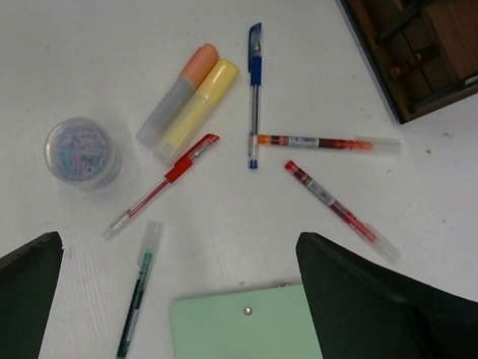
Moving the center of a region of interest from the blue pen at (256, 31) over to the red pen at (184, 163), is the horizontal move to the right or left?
left
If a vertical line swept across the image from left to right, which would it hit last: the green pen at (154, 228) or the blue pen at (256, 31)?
the blue pen
